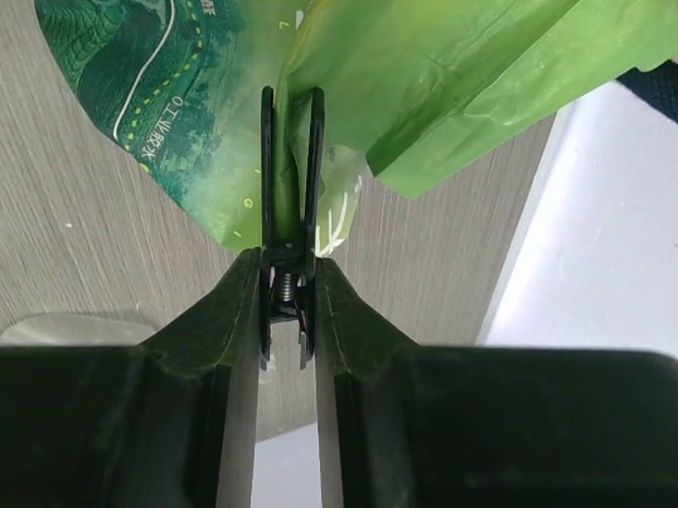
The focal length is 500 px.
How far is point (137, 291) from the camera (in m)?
0.388
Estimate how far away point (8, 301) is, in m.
0.350
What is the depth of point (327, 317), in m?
0.093
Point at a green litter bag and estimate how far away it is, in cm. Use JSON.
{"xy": [449, 23], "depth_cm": 13.9}
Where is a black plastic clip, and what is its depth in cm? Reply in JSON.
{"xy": [289, 256], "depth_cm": 13.4}
